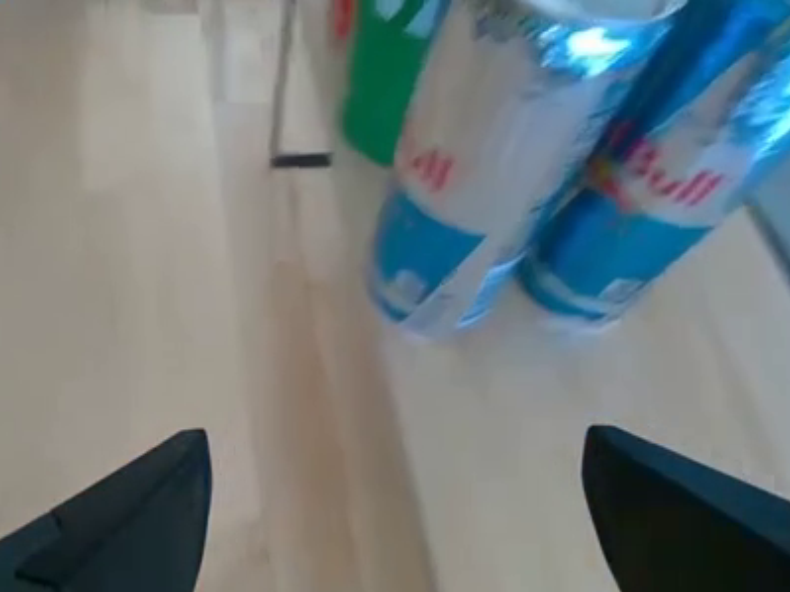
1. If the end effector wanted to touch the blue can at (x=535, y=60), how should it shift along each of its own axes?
right 3.6 centimetres, up 6.7 centimetres, forward 6.4 centimetres
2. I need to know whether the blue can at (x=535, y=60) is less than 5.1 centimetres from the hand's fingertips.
no
